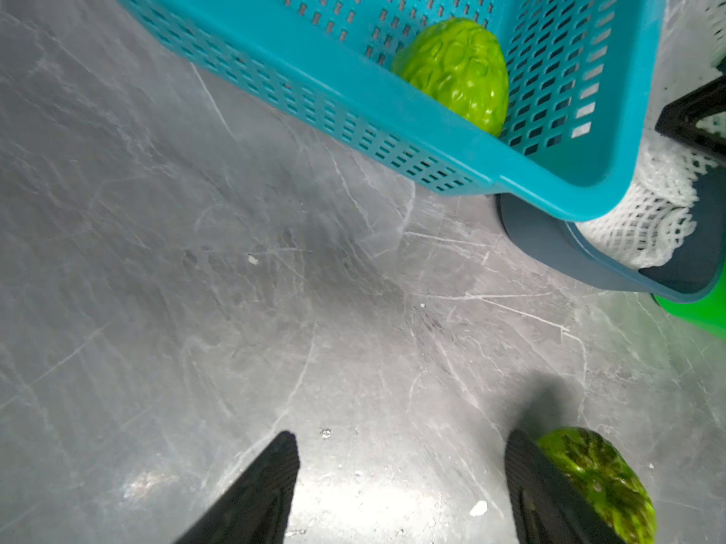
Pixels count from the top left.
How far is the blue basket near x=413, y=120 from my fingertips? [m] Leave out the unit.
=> 0.096
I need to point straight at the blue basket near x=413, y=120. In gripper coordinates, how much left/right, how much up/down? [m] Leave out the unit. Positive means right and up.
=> (0.002, 0.085)
